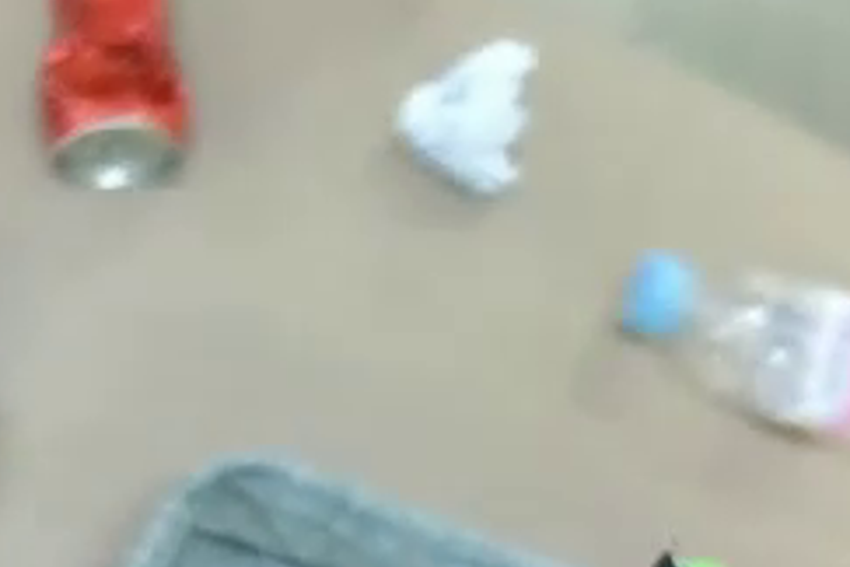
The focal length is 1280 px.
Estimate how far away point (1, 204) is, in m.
0.511
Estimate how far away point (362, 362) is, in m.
0.507
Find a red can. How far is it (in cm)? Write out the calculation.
Pixel: (113, 106)
Endpoints: (53, 39), (168, 28)
Apparent size = √((168 - 53)² + (39 - 28)²) = 116 px
True size ≈ 4.6 cm
Depth = focal length · true size / apparent size = 1280 · 4.6 / 116 = 50.8 cm
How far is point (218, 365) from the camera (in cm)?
49.9
